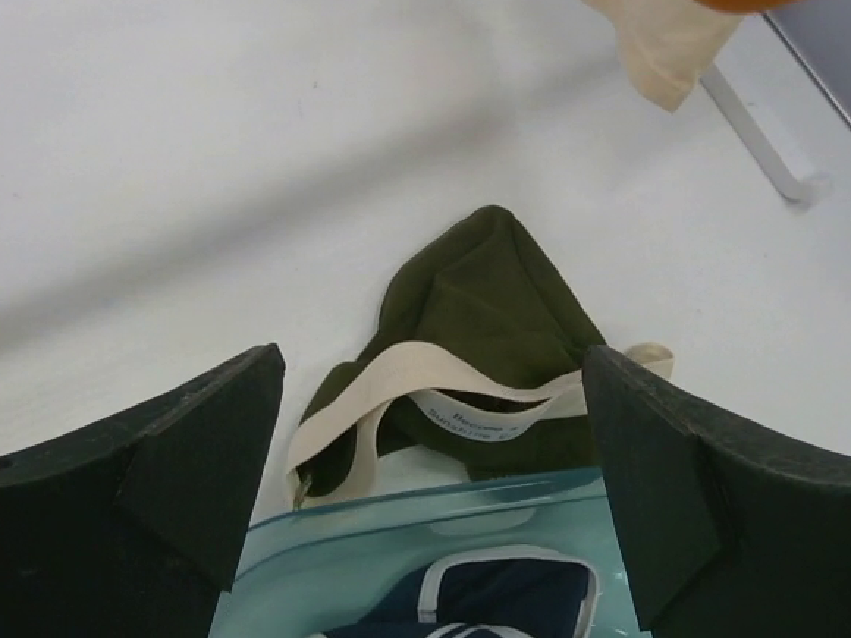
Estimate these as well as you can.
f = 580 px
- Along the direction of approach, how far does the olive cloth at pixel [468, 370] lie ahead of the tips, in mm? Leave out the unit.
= 67
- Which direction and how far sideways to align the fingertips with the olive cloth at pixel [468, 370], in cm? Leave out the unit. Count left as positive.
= -1.3
